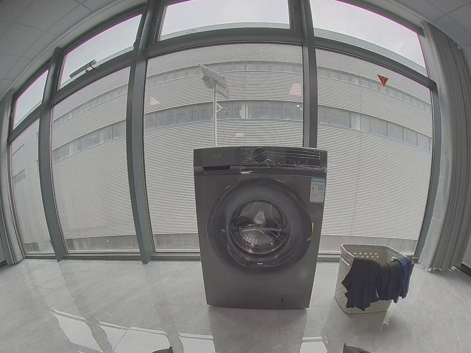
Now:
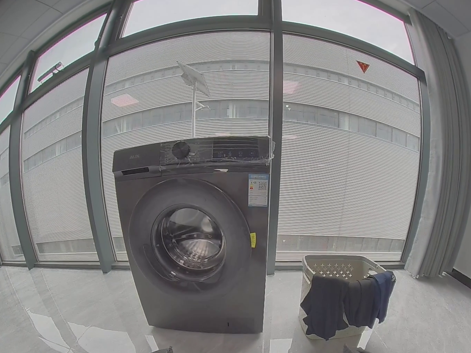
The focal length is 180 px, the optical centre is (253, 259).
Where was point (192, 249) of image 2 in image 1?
[260, 236]
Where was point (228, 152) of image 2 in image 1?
[297, 159]
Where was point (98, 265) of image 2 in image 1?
[137, 256]
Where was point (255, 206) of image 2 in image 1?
[314, 203]
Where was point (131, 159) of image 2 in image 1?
[213, 157]
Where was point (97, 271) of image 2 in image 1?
[135, 261]
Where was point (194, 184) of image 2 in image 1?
[269, 183]
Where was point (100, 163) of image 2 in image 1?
[143, 160]
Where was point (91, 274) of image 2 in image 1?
[129, 265]
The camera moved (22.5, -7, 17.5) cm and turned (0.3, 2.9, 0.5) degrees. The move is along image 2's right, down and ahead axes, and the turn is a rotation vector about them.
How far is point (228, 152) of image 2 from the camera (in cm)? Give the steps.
Same point in image 1: (297, 159)
Lens distortion: too large to triangulate
Estimated depth ≈ 52.4 cm
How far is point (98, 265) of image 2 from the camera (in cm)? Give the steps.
Same point in image 1: (137, 256)
Lens distortion: too large to triangulate
Estimated depth ≈ 143.0 cm
